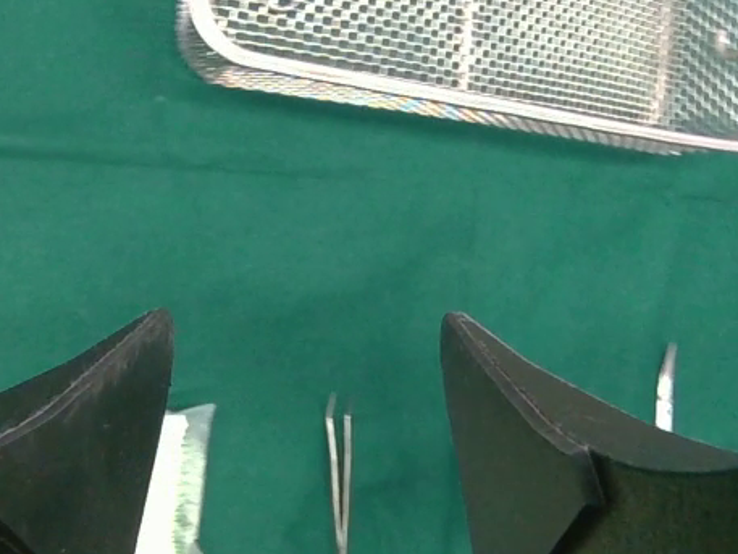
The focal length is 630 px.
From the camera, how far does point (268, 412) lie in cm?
33.5

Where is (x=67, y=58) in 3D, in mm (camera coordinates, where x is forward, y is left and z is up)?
(280, 140, 101)

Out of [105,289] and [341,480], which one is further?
[341,480]

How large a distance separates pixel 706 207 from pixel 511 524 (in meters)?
0.433

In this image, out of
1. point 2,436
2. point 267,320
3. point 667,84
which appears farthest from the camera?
point 667,84

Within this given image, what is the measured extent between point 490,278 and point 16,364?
260mm

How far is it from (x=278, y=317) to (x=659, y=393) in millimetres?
283

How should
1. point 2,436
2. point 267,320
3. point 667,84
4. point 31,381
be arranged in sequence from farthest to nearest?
point 667,84 → point 267,320 → point 31,381 → point 2,436

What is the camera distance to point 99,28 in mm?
285

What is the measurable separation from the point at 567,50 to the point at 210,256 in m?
0.257

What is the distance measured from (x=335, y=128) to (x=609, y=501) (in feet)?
0.974

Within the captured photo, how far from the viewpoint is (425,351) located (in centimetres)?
37.2

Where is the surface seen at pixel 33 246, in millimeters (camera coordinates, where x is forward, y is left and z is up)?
(281, 154, 14)

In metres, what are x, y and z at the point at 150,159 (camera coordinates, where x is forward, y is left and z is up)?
(0.300, 0.106, 0.057)

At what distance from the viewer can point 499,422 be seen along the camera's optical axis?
0.332 feet

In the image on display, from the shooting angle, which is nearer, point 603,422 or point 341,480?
point 603,422

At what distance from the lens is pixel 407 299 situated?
0.365 meters

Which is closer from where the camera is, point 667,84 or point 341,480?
point 341,480

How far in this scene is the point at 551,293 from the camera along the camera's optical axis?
0.408 meters

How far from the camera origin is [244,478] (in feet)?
1.090

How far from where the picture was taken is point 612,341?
0.433 metres

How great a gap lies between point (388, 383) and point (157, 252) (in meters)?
0.148

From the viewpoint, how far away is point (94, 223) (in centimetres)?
29.1
